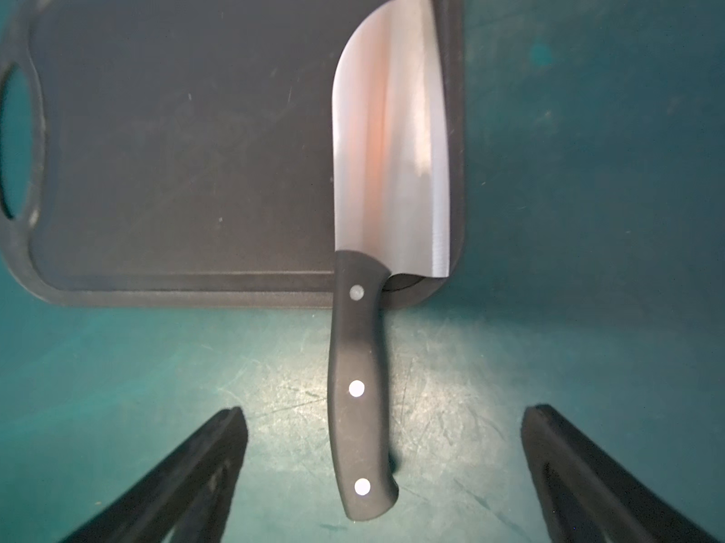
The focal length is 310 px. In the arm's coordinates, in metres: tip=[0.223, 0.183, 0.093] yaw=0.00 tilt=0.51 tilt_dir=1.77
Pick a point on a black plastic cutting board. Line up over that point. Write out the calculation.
Black plastic cutting board: at (178, 164)
Going straight down, the gripper lands at: (400, 365)
Gap right in the picture ≈ -0.142 m
Gap up in the picture ≈ 0.115 m
Picture right, in the arm's axes = (cos(yaw), sin(yaw)) = (cos(0.00), sin(0.00)) = (1.000, 0.000)
Picture up, in the arm's axes = (-sin(yaw), cos(yaw)) = (0.000, 1.000)
Move = gap right × picture right + gap up × picture up = -0.142 × (1.000, 0.000) + 0.115 × (0.000, 1.000) = (-0.142, 0.115) m
Target = tip + move = (0.223, 0.183) + (-0.142, 0.115) = (0.081, 0.298) m
Length of the move = √((-0.142)² + 0.115²) = 0.183 m
Already lined up (within 0.02 m)? 0.183 ≥ 0.02, so no
